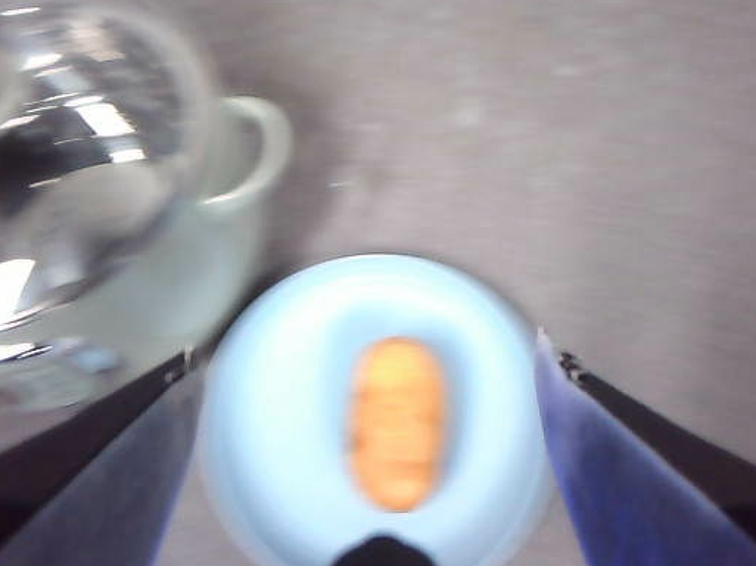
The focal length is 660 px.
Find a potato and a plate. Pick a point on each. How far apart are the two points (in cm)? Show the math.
Potato: pixel (398, 420), depth ~ 34.7 cm
Plate: pixel (274, 432), depth ~ 40.2 cm
Difference in the image plane ~ 7.6 cm
Depth difference = 40.2 - 34.7 = 5.5 cm
Straight-line distance = sqrt(difference in the image plane**2 + depth difference**2) = sqrt(7.6**2 + 5.5**2) = 9.4 cm
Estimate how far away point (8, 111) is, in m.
0.330
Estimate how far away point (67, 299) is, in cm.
31.5
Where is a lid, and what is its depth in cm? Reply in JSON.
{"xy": [24, 167], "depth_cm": 46.8}
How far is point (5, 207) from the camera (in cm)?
46.4
